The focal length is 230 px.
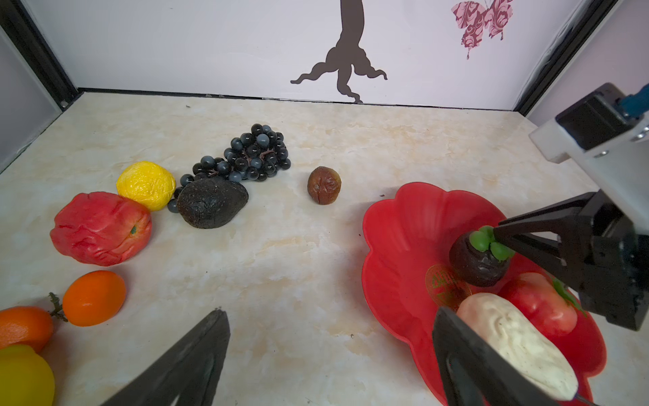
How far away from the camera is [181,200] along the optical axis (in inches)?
10.03

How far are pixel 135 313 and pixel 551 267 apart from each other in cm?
39.7

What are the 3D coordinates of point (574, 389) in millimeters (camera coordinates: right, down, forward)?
(191, 142, 175)

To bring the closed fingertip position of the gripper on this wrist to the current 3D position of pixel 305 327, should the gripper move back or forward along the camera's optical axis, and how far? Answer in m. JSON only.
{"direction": "forward", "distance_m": 0.142}

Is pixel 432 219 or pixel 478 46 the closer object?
pixel 432 219

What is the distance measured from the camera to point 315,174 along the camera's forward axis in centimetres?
32.3

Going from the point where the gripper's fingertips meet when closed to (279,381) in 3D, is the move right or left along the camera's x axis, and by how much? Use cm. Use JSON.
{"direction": "left", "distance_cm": 4.3}

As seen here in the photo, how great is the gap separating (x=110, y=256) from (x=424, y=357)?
309mm

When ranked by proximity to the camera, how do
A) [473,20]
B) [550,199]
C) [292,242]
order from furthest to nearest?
[473,20]
[550,199]
[292,242]

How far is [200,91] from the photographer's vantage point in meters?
0.515

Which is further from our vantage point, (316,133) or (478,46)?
(478,46)

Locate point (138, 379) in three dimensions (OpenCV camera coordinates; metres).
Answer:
(-0.051, 0.046, 0.061)

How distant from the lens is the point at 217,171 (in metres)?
0.313

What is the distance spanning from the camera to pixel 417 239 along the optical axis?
0.327 meters

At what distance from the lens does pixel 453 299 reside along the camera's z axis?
0.913 ft

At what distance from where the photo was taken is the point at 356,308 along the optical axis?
0.844 ft

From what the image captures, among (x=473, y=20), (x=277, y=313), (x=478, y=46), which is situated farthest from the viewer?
(x=478, y=46)

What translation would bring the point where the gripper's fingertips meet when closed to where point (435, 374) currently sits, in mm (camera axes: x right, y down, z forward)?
(88, 88, 91)

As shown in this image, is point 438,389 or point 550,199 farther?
point 550,199

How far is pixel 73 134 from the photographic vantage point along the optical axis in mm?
365

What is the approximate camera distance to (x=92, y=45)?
42.5cm

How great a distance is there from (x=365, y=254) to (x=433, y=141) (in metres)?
0.336

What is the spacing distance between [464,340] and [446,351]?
1.5cm

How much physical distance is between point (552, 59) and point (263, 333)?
955 millimetres

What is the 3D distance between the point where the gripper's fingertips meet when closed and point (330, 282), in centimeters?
18.2

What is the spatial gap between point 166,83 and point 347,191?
1.505 ft

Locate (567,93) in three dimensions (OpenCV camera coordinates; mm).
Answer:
(671, -263, 631)
